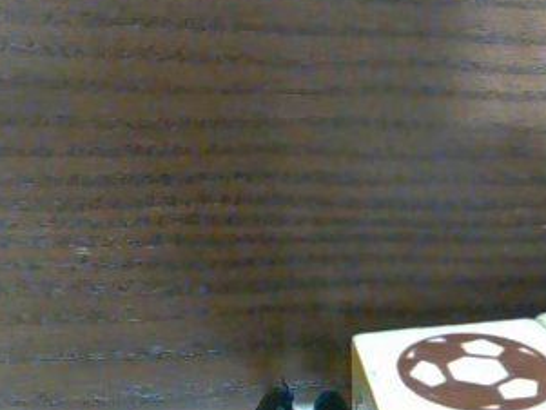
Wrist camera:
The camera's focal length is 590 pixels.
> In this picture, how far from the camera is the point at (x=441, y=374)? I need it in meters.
The camera is separated from the point at (x=441, y=374) by 0.082m.
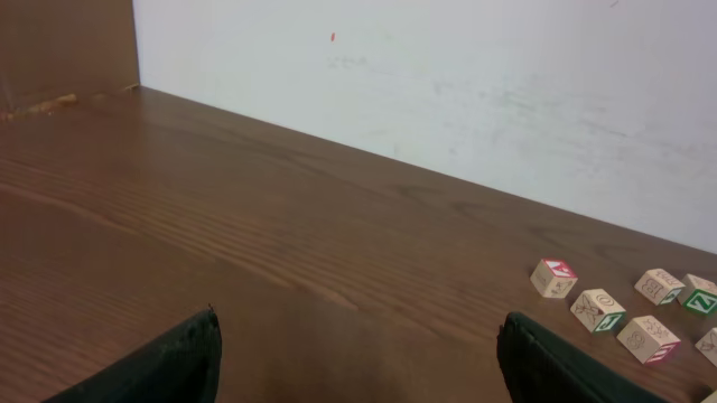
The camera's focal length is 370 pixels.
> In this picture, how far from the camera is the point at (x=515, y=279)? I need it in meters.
The camera is separated from the point at (x=515, y=279) by 0.410m.
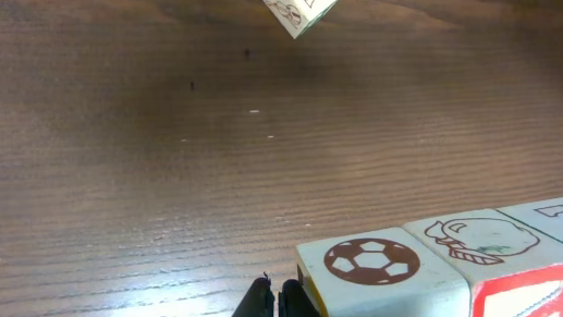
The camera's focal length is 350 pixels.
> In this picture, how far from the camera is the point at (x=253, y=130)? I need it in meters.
The camera is separated from the point at (x=253, y=130) by 0.210m.
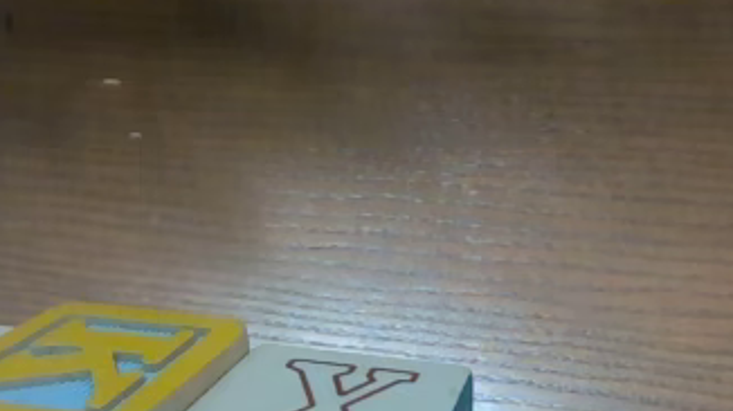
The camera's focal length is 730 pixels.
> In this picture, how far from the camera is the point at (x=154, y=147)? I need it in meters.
The camera is separated from the point at (x=154, y=147) by 0.239m.
